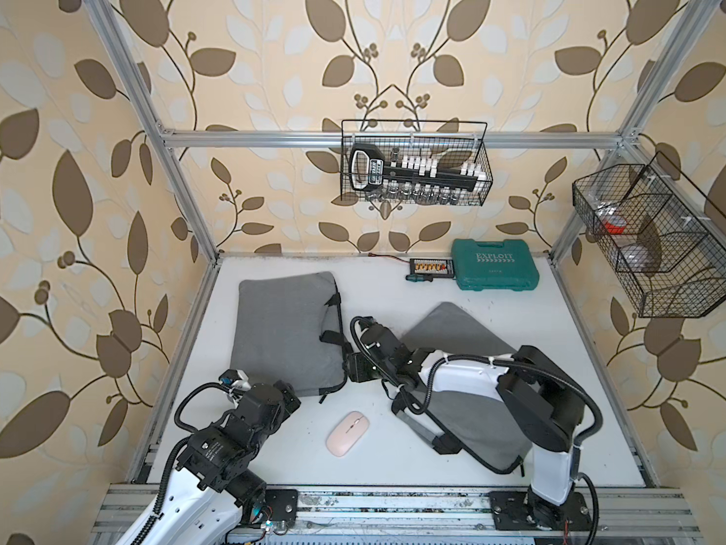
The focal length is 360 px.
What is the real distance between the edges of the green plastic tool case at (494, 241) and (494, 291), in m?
0.192
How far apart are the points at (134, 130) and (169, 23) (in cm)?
25.4
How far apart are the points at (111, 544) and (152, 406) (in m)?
0.307
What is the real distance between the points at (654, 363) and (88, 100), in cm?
137.5
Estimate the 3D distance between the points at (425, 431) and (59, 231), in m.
0.849
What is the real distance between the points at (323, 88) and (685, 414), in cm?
109.3
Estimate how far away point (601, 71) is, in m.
0.829
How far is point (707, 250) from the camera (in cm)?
68.7
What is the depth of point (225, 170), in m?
1.027
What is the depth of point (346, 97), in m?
0.871
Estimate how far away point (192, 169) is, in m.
1.028
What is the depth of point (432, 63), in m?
0.817
